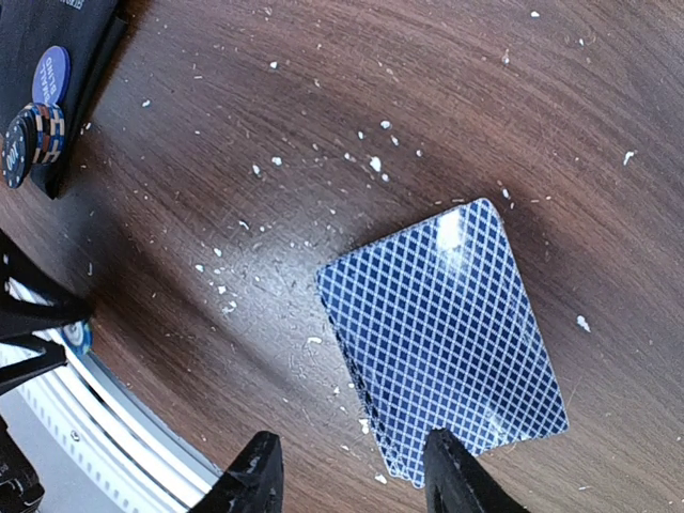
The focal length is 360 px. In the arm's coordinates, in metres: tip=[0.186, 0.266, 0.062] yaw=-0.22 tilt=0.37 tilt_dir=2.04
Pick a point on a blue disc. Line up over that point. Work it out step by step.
Blue disc: at (53, 70)
Going straight down, the gripper lands at: (367, 409)
Error right in the picture ≈ -0.201 m
Error up in the picture ≈ 0.167 m
Picture right, in the arm's axes = (cos(yaw), sin(yaw)) = (cos(-0.22), sin(-0.22)) = (0.976, -0.218)
Picture up, in the arm's axes = (-sin(yaw), cos(yaw)) = (0.218, 0.976)
Move = error right × picture right + error up × picture up = -0.201 × (0.976, -0.218) + 0.167 × (0.218, 0.976) = (-0.160, 0.207) m
Goal = tip + move = (0.186, 0.266) + (-0.160, 0.207) = (0.026, 0.473) m
Distance to move = √((-0.160)² + 0.207²) = 0.262 m
Lined up before moving (within 0.02 m)? 0.262 ≥ 0.02, so no
